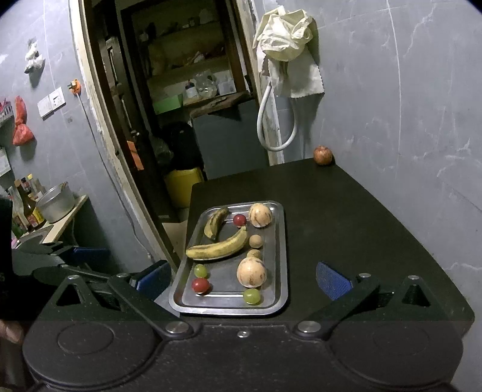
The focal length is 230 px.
### In this gripper camera view, is the pale round fruit located at x=251, y=271 too wide to fit between fingers that open to 30 mm?
Options: No | Yes
Yes

### Hey, the place where the metal tray located at x=225, y=300 is: how would the pale round fruit located at x=251, y=271 have to move to get there, in the camera's left/right, up/down and forward/back?
Options: right by 44 mm, up by 55 mm, forward by 11 mm | right by 44 mm, down by 55 mm, forward by 11 mm | left by 44 mm, down by 55 mm, forward by 11 mm | left by 44 mm, up by 55 mm, forward by 11 mm
left by 44 mm, down by 55 mm, forward by 11 mm

